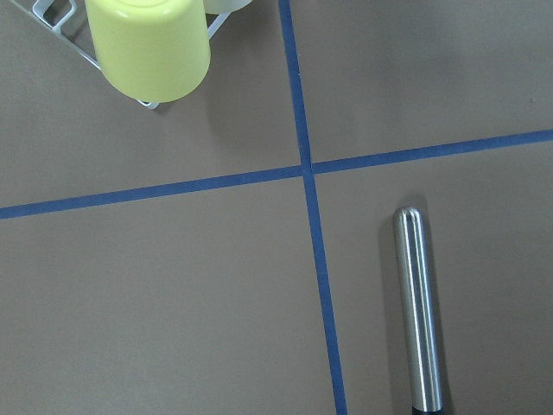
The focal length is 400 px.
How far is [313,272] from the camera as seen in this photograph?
14.10 inches

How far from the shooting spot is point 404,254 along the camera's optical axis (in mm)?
346

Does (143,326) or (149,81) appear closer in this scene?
(149,81)

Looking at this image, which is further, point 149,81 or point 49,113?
point 49,113

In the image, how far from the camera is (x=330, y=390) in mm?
361

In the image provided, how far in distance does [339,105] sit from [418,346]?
0.219m

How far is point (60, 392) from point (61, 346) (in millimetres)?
42

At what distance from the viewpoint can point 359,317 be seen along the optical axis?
359 mm

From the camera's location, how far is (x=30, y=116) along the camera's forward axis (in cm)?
35.4

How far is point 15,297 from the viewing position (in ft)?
1.179

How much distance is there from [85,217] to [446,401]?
1.192ft

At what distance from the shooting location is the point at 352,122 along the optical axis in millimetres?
354

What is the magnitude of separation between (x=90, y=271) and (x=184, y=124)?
0.510 ft

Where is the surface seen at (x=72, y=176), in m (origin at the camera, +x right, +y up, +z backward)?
(-0.181, 0.029, -0.356)

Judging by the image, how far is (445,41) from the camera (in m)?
0.352

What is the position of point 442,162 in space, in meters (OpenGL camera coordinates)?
(0.146, 0.041, -0.355)

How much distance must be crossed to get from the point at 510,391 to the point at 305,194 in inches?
10.12

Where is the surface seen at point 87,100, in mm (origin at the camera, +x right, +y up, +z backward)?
(-167, 96, -354)

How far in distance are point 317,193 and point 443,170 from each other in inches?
4.45

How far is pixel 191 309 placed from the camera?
14.15 inches
